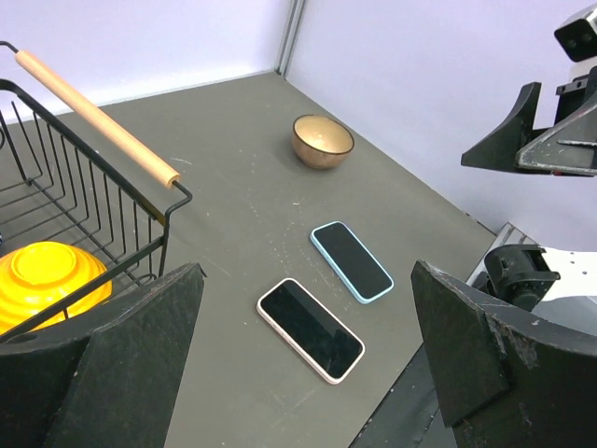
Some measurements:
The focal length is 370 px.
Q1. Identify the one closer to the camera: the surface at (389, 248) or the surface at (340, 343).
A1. The surface at (340, 343)

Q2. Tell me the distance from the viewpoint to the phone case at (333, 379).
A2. 45.8 centimetres

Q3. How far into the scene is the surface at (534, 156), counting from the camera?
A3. 30.2 centimetres

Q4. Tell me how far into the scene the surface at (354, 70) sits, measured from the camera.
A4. 90.1 centimetres

